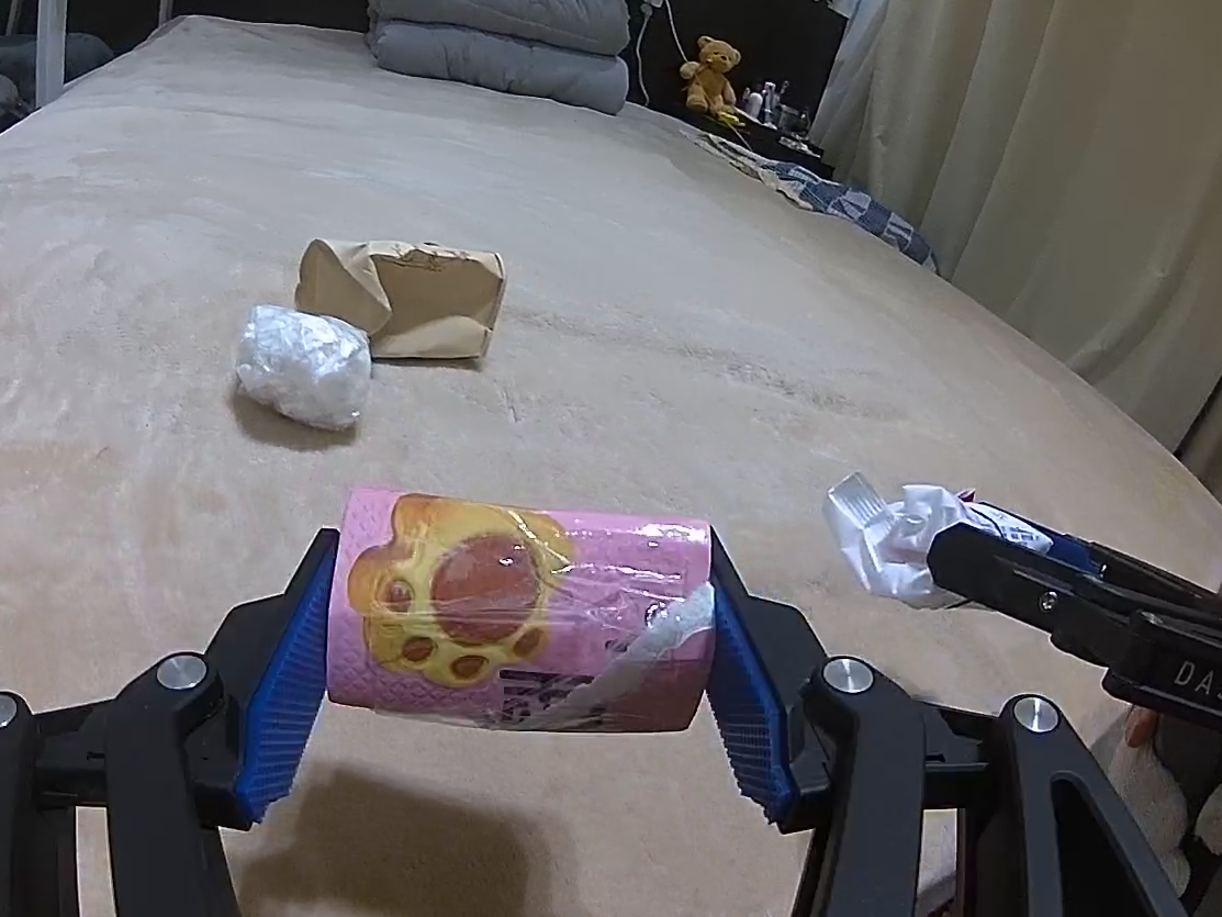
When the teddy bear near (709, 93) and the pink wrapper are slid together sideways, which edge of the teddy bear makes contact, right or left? left
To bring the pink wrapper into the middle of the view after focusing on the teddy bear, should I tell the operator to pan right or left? left
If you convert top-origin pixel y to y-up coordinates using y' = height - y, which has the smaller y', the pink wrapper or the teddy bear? the pink wrapper
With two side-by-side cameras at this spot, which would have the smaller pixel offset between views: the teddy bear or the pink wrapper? the teddy bear
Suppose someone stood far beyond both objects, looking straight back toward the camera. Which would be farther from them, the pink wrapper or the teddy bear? the pink wrapper
